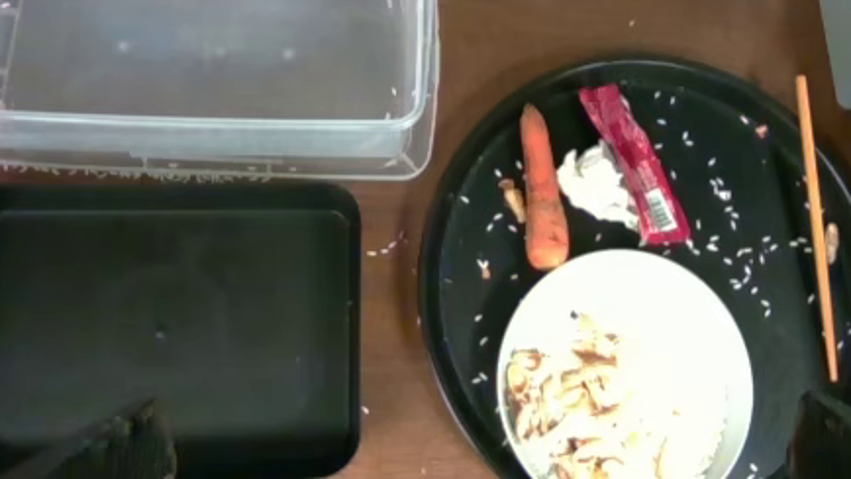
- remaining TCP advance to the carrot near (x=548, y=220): 33.4 centimetres.
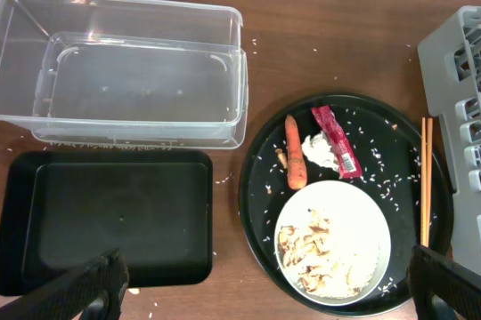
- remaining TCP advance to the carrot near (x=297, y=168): 33.2 centimetres.
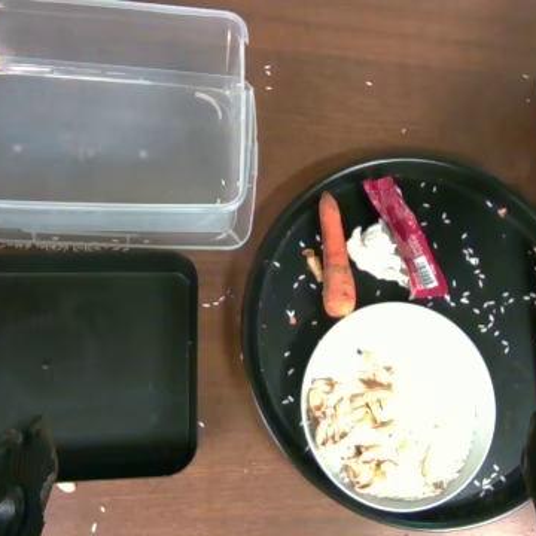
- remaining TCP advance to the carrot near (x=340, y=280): 33.3 centimetres.
